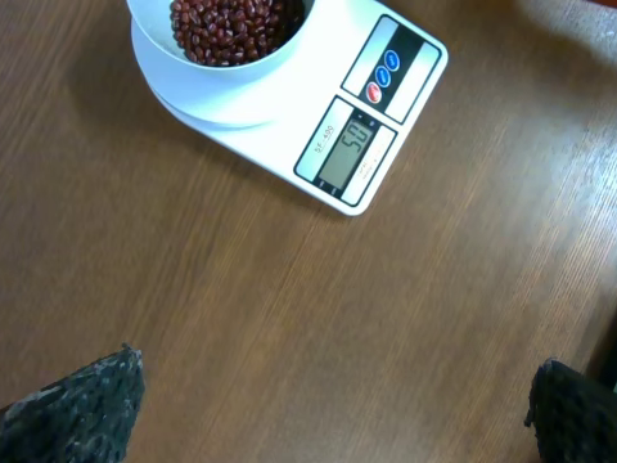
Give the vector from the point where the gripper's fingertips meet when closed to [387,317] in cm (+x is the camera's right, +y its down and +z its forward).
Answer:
(5.5, 3.3, 23.0)

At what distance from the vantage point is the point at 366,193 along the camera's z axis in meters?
0.316

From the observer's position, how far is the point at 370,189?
1.047ft

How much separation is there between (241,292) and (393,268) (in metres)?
0.122

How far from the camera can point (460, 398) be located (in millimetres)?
317

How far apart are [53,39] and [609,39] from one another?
0.458 metres

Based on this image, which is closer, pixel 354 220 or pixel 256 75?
pixel 256 75

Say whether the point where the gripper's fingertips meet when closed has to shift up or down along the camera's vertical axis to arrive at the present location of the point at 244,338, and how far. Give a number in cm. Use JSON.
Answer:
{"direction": "down", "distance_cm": 5.0}

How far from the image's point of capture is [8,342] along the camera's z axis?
1.125ft

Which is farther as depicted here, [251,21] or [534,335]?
[534,335]

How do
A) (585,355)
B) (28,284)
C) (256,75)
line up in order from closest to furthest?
1. (256,75)
2. (585,355)
3. (28,284)

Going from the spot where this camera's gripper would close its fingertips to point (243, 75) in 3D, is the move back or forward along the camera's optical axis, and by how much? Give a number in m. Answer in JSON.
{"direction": "forward", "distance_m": 0.177}

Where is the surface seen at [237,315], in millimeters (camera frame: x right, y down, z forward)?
(-55, 66, 332)

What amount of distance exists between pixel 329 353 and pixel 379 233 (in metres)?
0.102

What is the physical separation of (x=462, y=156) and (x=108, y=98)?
0.947 ft

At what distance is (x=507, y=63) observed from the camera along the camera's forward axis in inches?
12.95

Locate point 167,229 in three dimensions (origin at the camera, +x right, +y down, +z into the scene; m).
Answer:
(-0.110, -0.001, 0.339)

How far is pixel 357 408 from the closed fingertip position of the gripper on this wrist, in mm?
252

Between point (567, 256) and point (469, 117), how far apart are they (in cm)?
13.7

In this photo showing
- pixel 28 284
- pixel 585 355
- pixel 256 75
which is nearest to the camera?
pixel 256 75

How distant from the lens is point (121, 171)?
1.131ft

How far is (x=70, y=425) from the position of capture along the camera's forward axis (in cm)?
7.4

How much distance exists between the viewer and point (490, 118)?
32.7 cm

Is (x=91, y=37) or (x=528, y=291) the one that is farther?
(x=91, y=37)

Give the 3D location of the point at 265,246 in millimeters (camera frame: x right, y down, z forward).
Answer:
(-33, 12, 334)

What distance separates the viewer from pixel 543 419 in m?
0.092

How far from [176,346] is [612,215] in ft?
1.195
